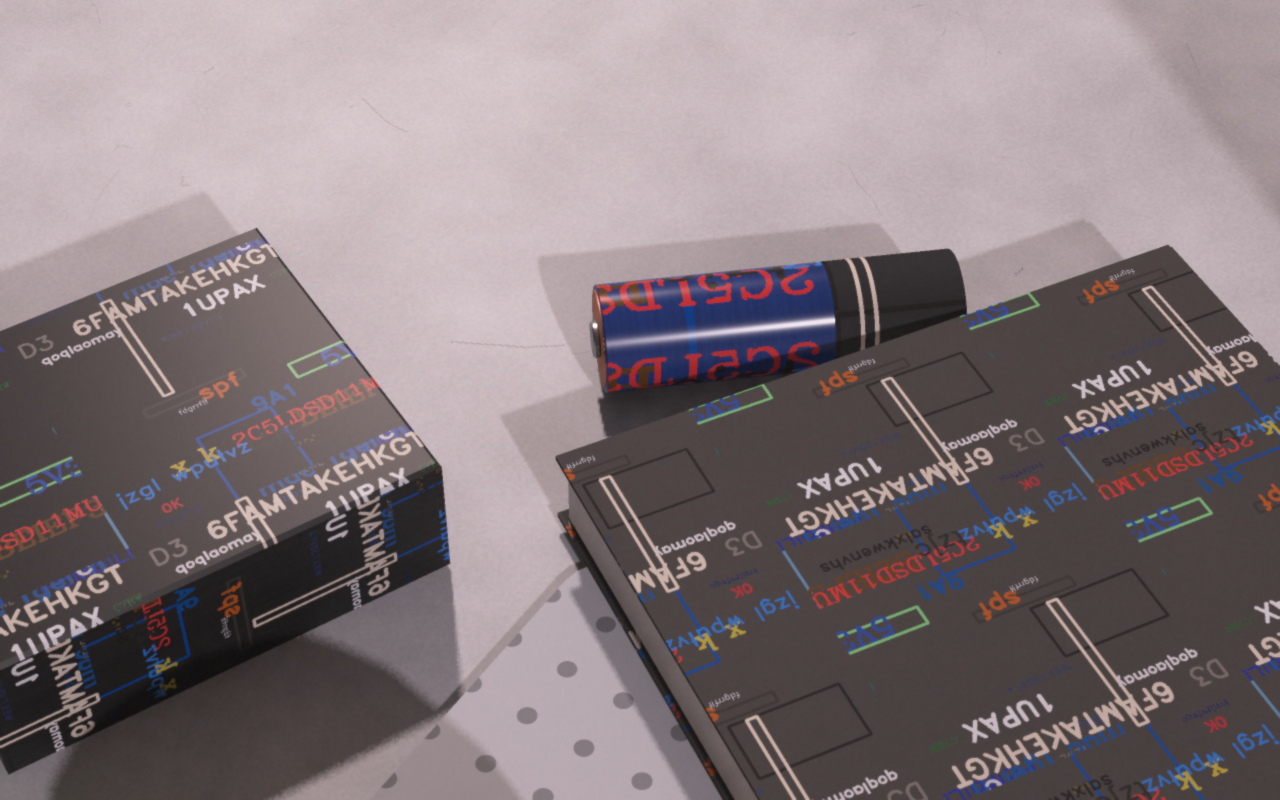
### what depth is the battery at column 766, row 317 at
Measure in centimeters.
It's roughly 44.3 cm from the lens.

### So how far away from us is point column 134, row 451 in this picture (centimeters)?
Roughly 40.6 cm.

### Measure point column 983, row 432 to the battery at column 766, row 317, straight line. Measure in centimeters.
Around 4.8 cm.

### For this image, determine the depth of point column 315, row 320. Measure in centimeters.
That's 42.8 cm.

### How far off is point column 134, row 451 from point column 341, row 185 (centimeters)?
Best guess: 10.7 cm.

